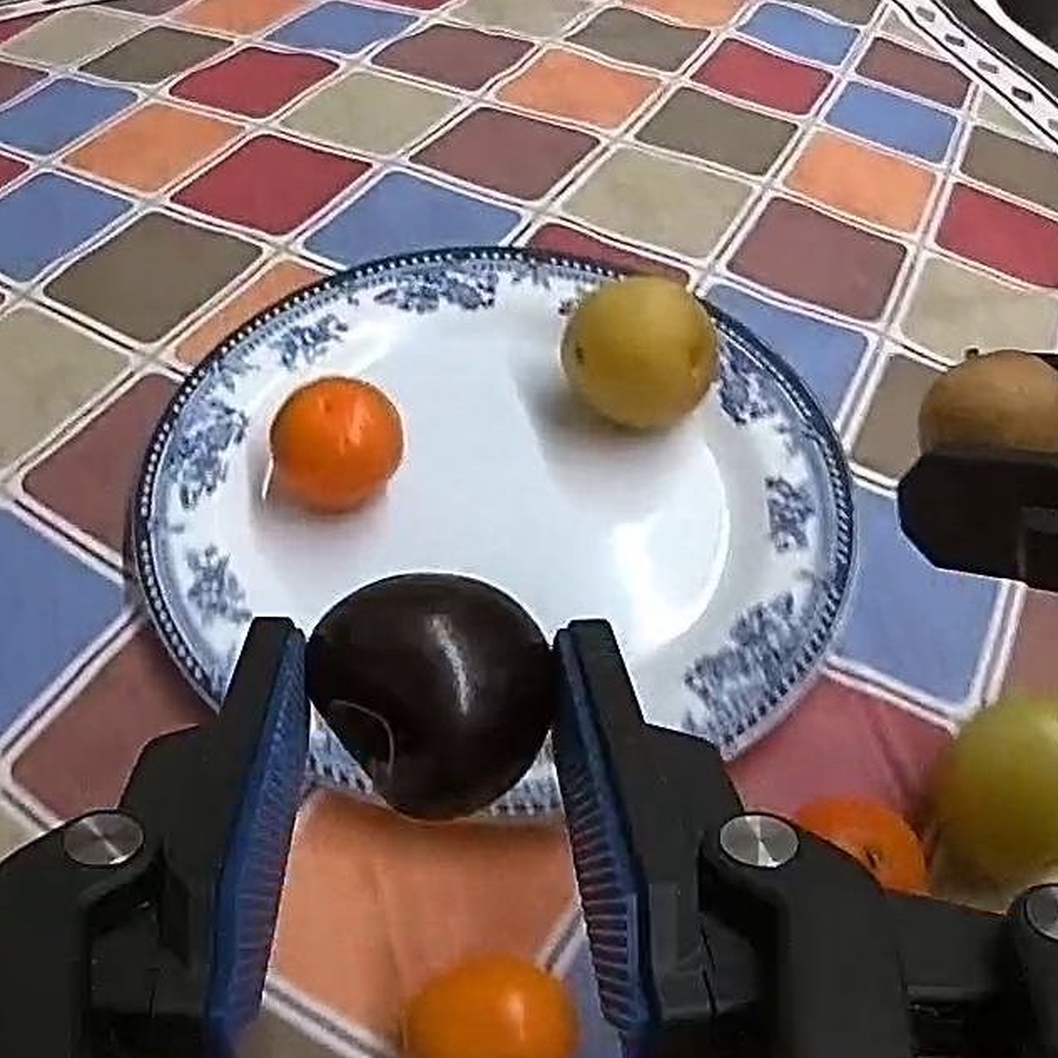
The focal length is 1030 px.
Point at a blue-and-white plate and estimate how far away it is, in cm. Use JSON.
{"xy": [809, 522], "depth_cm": 29.4}
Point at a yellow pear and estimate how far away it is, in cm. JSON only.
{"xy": [635, 346], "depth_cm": 31.1}
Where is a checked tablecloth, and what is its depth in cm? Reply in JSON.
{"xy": [442, 124], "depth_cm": 48.3}
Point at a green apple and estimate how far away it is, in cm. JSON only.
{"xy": [1023, 783], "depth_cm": 20.0}
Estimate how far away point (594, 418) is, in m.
0.34
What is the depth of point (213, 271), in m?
0.40
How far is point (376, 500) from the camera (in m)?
0.31
